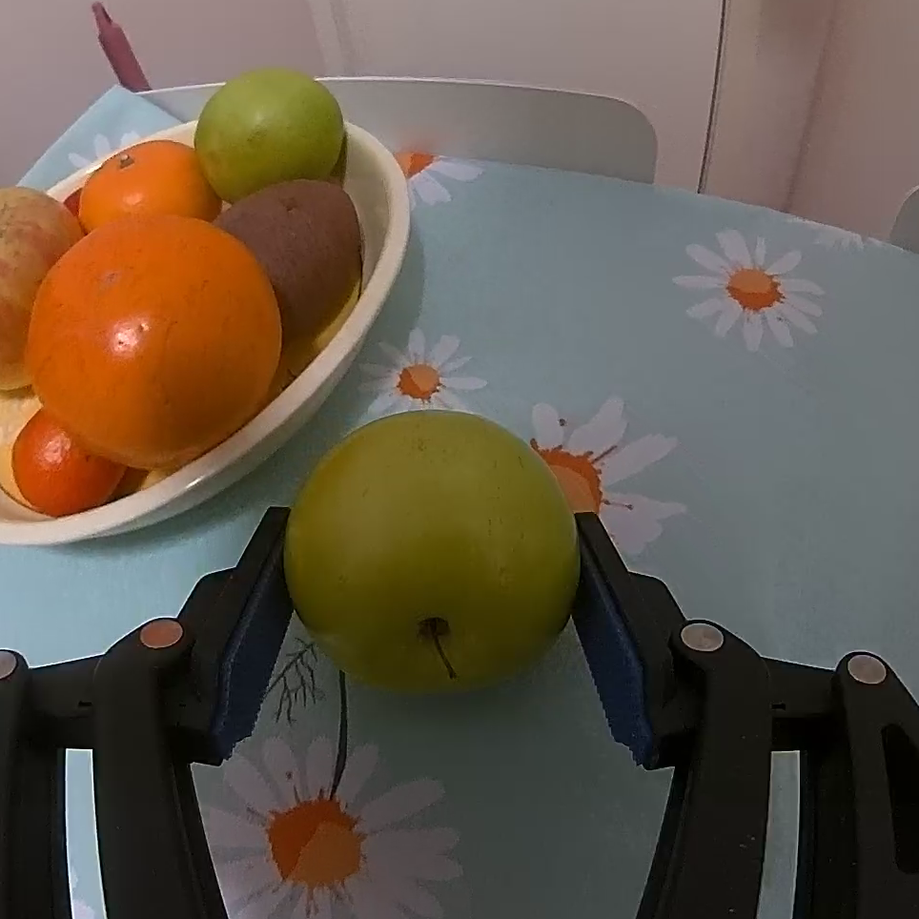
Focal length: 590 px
Which direction, right or left, would a camera pan that heads away from the brown fruit located at column 297, row 230?
right
To centre the brown fruit located at column 297, row 230 in the next shot, should the wrist yaw left or right?
left
Suppose a leash fixed at the camera lets a toy go as far as the brown fruit located at column 297, row 230 at most. Could the toy get to the green apple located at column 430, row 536?
yes
